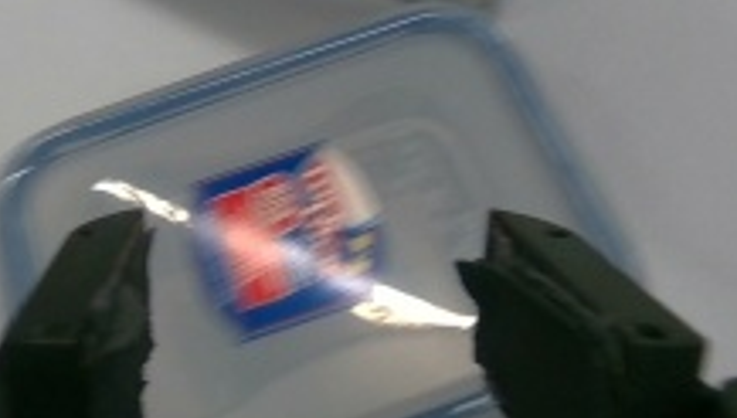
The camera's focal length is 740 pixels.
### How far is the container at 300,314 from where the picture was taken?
~15.0 centimeters

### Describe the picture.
A clear plastic container with a blue rim and a red, white and blue label sits on a pale surface, with dark gripper fingers on either side of the view.

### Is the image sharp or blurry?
Blurry

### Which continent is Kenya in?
Africa

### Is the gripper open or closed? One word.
Open

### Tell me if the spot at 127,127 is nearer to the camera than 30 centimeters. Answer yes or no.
yes

